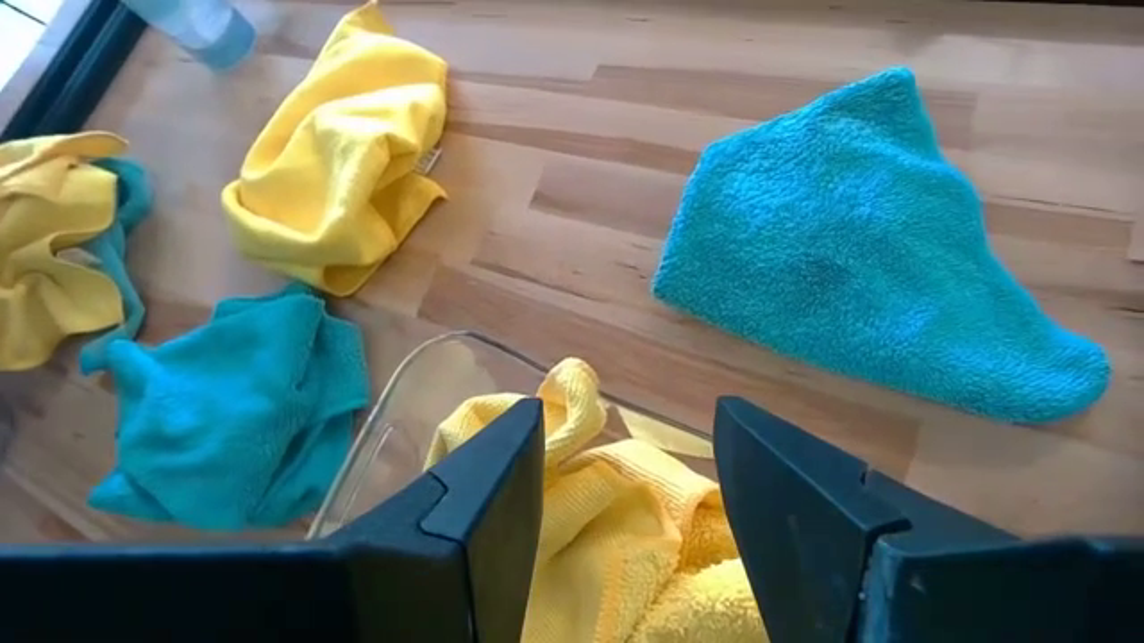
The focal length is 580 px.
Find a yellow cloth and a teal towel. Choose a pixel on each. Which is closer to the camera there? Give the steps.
Yellow cloth: at (328, 199), depth ≈ 37.7 cm
Teal towel: at (243, 393), depth ≈ 33.6 cm
Comparison: 33.6 < 37.7
Closer to the camera: teal towel
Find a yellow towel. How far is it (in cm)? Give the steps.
Pixel: (61, 300)
Opposite edges: (62, 136), (62, 338)
Size in pixels = 338 - 136 = 202 px
Real size ≈ 15.8 cm
Depth = focal length × real size / size in pixels = 580 × 15.8 / 202 = 45.4 cm
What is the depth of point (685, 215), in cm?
31.0
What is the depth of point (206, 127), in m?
0.508
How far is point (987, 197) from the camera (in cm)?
29.1
